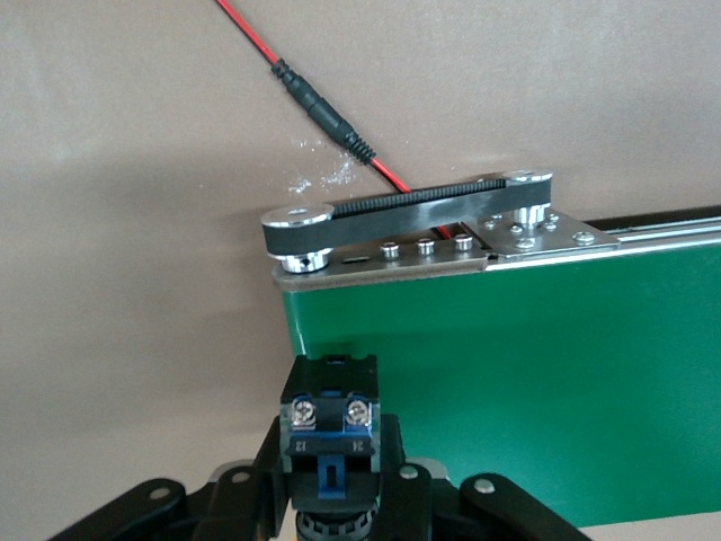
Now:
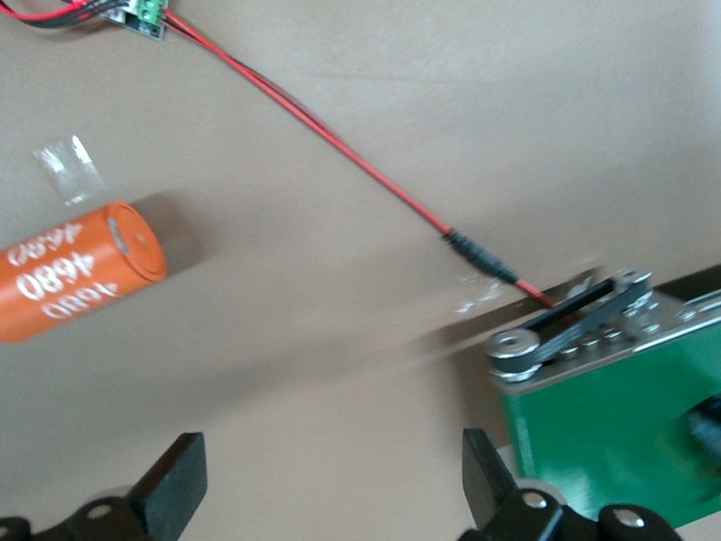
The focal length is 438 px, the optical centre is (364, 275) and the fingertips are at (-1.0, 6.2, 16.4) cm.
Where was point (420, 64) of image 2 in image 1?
out of view
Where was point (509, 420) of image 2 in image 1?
[292, 334]
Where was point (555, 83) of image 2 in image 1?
out of view
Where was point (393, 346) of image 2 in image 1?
[194, 219]
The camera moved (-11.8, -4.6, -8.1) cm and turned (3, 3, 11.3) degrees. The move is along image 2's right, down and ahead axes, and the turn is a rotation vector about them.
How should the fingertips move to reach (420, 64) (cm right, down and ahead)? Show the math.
Match in image 1: out of view, so can't triangulate
Estimated depth ~ 24.7 cm
Right of the camera = (x - centre x) * depth / focal length = (420 - 364) * 24.7 / 438 = 3.2 cm
Down from the camera = (y - centre y) * depth / focal length = (64 - 275) * 24.7 / 438 = -11.9 cm
Offset = (right, down, depth) - fingertips = (3.2, -11.9, 24.7) - (-1.0, 6.2, 16.4) = (4.2, -18.1, 8.3) cm
Is that point where the fingertips would close? no
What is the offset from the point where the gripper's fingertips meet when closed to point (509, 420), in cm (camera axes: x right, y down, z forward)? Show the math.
Match in image 1: (292, 334)
Lens distortion: small
Without the rotation = (292, 334) rotated by (-3, -3, -11.3) degrees = (283, 374)
Shift in x = 283 - 509 = -226 px
Pixels from centre = 283 - 364 = -81 px
Depth = (focal length * move right - pixels from centre * move ahead) / shift = (438 * (-11.8) - (-81) * (-8.1)) / (-226) = (-5168.4 - 656.1) / (-226) = -5824.5 / (-226) = 25.8 cm
Right of the camera = (x - centre x) * depth / focal length = (509 - 364) * 25.8 / 438 = 8.5 cm
Down from the camera = (y - centre y) * depth / focal length = (420 - 275) * 25.8 / 438 = 8.5 cm
Offset = (right, down, depth) - fingertips = (8.5, 8.5, 25.8) - (-1.0, 6.2, 16.4) = (9.5, 2.3, 9.4) cm
Is that point where the fingertips would close? no
